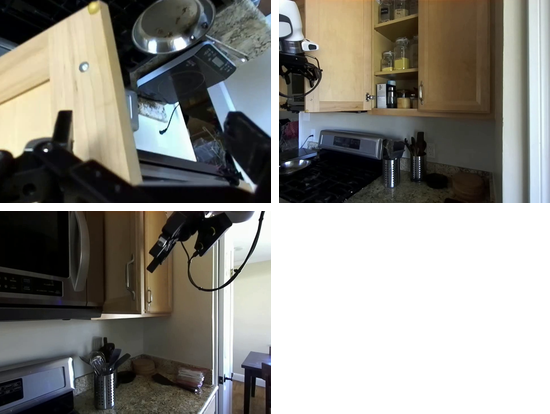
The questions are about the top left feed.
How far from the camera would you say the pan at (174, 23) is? Around 0.999 metres.
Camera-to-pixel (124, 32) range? About 1.028 metres from the camera.
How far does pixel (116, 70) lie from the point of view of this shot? 0.178 metres, roughly.
